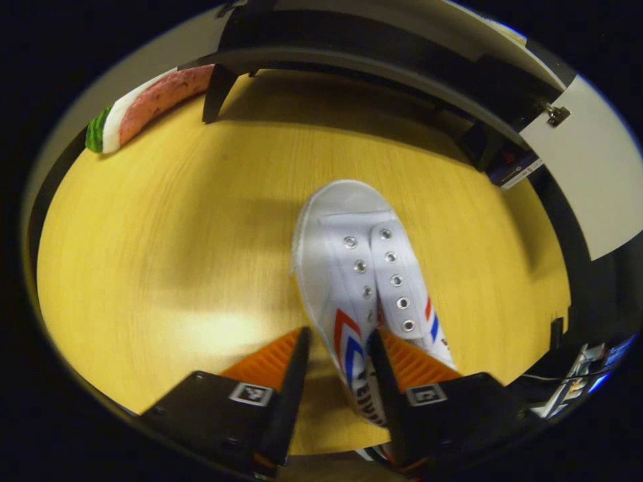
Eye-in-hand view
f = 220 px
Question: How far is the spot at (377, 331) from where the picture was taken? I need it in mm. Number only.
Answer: 128

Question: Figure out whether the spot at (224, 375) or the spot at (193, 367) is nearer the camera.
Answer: spot at (224, 375)

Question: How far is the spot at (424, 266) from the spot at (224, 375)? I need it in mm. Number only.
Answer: 202

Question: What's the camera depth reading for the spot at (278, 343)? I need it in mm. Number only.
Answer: 120

